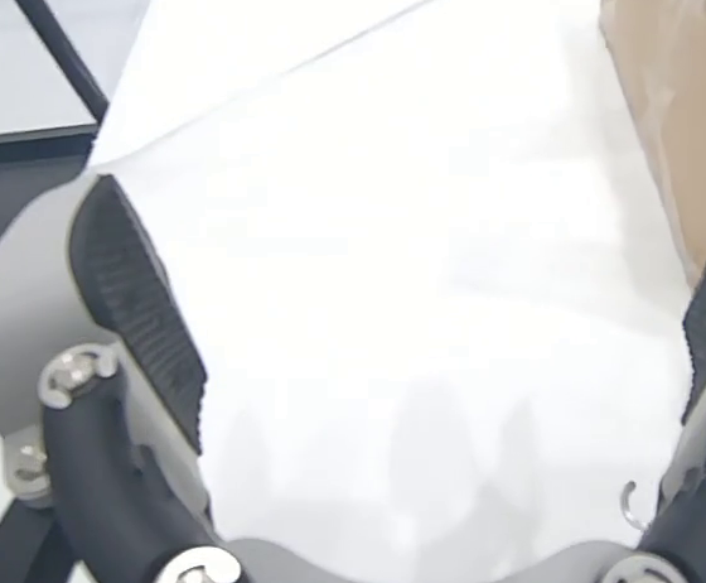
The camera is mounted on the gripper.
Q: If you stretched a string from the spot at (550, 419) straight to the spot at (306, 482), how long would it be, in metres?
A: 0.10 meters
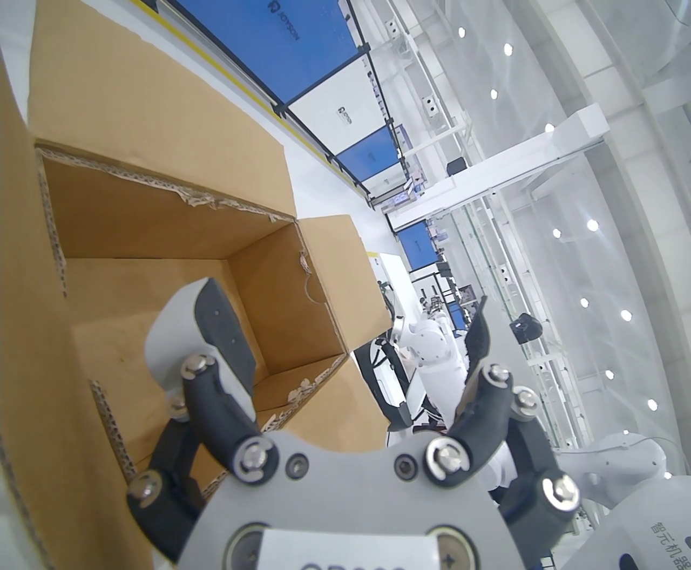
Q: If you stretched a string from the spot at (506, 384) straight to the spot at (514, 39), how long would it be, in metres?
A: 6.64 meters
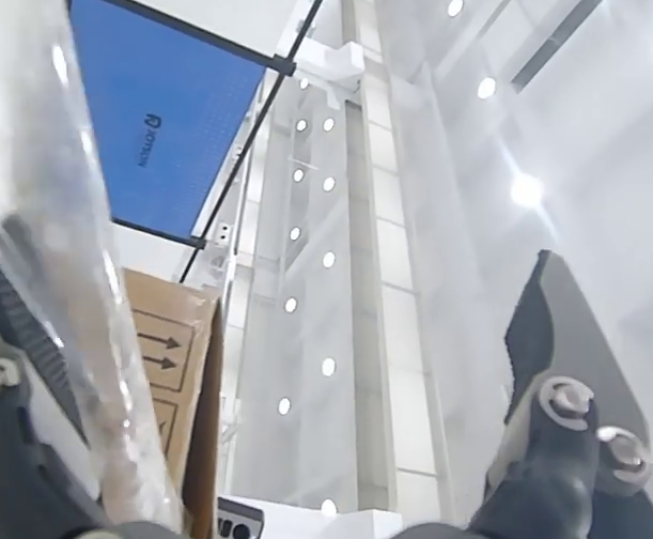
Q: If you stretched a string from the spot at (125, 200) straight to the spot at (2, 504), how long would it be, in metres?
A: 3.17 meters
